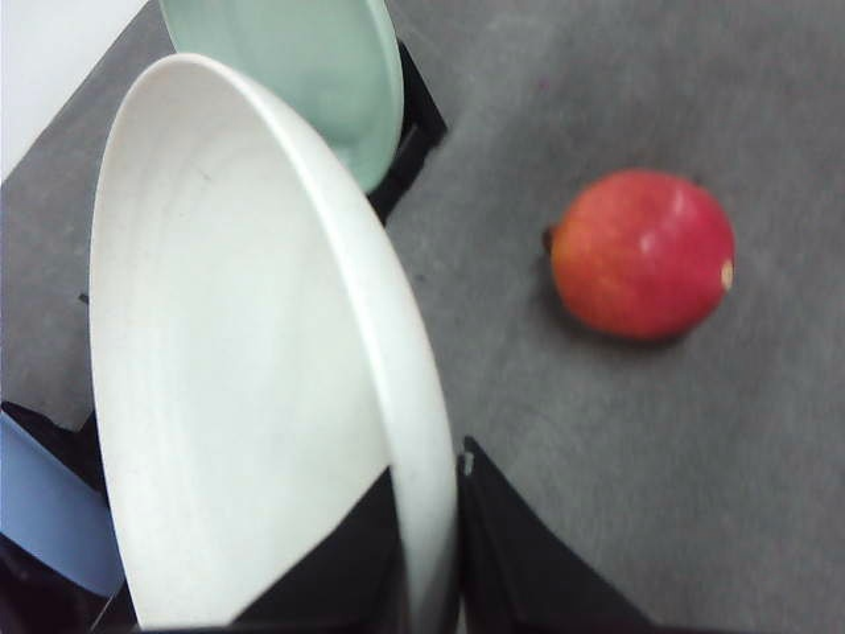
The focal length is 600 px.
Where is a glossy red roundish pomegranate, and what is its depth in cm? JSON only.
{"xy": [643, 254], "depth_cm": 25.8}
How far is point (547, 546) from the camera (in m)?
0.086
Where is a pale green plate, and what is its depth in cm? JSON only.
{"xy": [310, 66], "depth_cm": 38.3}
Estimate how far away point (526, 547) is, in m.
0.086
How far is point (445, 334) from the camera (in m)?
0.352
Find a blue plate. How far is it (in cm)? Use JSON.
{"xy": [46, 509], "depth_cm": 33.7}
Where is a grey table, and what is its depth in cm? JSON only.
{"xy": [687, 502], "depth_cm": 26.6}
